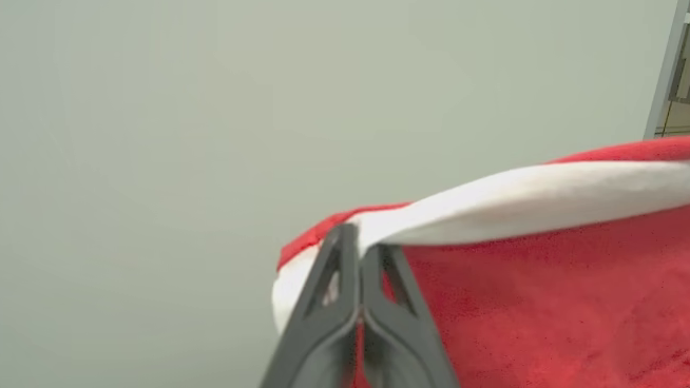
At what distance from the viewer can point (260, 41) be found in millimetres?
514

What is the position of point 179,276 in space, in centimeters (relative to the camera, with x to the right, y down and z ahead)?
(-18.0, 9.1, 56.0)

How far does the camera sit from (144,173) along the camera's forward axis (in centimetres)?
51.0

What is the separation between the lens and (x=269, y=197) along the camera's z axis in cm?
57.1

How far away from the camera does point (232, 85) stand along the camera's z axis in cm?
51.7

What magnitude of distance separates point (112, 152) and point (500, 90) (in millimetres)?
453

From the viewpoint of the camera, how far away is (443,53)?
59.8cm

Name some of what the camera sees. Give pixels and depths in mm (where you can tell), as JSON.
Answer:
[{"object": "white waistband", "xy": [595, 190]}, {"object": "pale wall", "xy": [192, 112], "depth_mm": 510}, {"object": "garment", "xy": [615, 353]}]

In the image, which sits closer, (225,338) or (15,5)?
(15,5)

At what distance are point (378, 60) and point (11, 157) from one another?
37.4 cm

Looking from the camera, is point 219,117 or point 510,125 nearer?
point 219,117

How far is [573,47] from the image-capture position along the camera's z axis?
2.201 ft

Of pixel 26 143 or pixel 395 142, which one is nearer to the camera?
pixel 26 143

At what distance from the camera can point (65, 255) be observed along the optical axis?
505mm

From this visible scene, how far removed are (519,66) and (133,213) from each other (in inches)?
19.04

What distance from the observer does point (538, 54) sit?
2.135ft

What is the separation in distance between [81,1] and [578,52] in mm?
580

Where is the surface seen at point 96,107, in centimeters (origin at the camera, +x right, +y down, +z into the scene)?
(-22.9, -8.0, 47.4)
